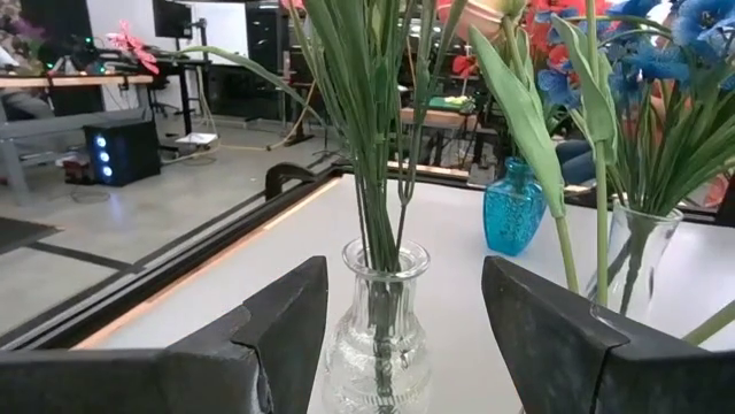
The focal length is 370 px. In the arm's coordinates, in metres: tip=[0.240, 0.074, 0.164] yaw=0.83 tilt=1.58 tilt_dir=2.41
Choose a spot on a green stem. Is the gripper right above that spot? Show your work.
Green stem: at (563, 230)
Where the gripper would land: below the image
Offset right in the image ≈ 0.087 m
Offset up in the image ≈ 0.078 m
Image right, in the arm's axes = (cos(yaw), sin(yaw)) = (cos(0.83), sin(0.83)) = (0.675, 0.738)
Image up, in the arm's axes = (-sin(yaw), cos(yaw)) = (-0.738, 0.675)
Move = offset right * image right + offset up * image up = 0.087 * (0.675, 0.738) + 0.078 * (-0.738, 0.675) = (0.001, 0.117) m
Goal = tip + move = (0.240, 0.074) + (0.001, 0.117) = (0.241, 0.191) m
Length of the move = sqrt(0.001^2 + 0.117^2) = 0.117 m
Lined up (within 0.02 m)? 0.117 >= 0.02, so no
